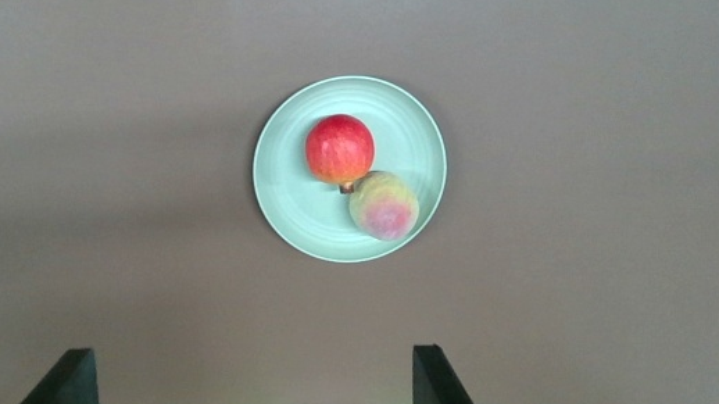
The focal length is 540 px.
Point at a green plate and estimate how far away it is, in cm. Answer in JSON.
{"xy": [304, 207], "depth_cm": 65.9}
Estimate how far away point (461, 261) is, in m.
0.681
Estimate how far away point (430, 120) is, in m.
0.626
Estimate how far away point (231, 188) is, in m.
0.659
